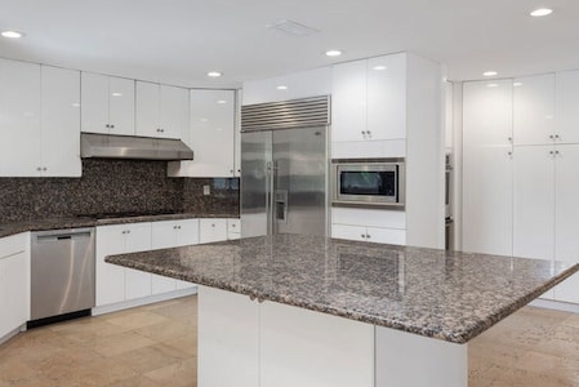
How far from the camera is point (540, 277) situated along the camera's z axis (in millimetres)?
1790

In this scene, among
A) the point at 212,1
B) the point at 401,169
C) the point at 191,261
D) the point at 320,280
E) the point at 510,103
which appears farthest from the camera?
the point at 510,103

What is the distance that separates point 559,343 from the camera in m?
3.81

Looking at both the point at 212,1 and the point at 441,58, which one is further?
the point at 441,58

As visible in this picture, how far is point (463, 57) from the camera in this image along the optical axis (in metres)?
4.21

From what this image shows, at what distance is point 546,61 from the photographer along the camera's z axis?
4.35 m

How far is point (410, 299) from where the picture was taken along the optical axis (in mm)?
1496

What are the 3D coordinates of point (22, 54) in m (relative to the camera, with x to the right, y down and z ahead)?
(-2.20, -1.14, 4.05)

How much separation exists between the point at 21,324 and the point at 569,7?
454cm

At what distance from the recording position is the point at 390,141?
409 cm

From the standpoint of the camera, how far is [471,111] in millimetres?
5276

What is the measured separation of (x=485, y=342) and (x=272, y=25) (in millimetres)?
2883

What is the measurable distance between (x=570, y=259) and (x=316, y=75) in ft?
10.0

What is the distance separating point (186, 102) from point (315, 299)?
4399 mm

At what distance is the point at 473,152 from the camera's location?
5.28 m

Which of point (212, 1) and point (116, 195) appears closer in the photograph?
point (212, 1)

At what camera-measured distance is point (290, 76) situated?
4759 millimetres

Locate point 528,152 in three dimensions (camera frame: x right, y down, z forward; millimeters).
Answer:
(2404, -406, 4951)

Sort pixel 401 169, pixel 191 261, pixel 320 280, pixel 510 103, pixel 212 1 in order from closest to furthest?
1. pixel 320 280
2. pixel 191 261
3. pixel 212 1
4. pixel 401 169
5. pixel 510 103

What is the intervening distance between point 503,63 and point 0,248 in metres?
4.44

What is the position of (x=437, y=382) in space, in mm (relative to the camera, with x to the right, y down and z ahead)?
(644, 822, 2097)

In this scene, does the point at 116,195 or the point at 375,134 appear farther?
the point at 116,195

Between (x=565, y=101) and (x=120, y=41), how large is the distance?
4046mm
